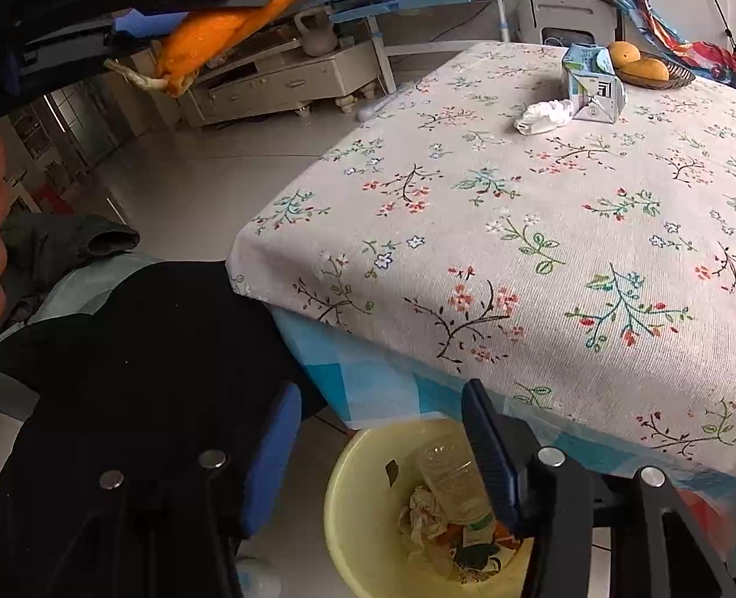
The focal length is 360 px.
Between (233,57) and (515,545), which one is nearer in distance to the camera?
(515,545)

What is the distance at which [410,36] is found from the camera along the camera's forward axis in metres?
1.336

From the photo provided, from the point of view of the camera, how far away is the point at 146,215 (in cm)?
162.4

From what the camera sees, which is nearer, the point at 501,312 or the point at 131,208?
the point at 501,312

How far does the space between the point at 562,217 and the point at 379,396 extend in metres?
0.180

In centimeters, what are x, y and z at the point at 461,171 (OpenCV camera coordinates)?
(5.8, -8.0, 21.0)

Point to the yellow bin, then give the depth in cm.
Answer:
(358, 546), 26.8 cm

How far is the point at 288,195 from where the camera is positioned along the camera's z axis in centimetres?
23.9

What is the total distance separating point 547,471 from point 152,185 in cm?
246.9

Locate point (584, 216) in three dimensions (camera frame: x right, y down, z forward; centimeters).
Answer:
(11.1, -4.3, 15.7)

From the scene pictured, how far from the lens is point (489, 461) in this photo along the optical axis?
0.082 metres

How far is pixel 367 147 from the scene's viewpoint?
261mm

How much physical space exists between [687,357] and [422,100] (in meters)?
0.312

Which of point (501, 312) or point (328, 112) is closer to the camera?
point (501, 312)

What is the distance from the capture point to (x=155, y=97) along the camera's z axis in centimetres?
290.2

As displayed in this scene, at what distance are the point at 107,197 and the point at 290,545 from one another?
3.026 metres

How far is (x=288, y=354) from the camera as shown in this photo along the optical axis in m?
0.268

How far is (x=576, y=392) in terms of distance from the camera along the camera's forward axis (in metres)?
0.129
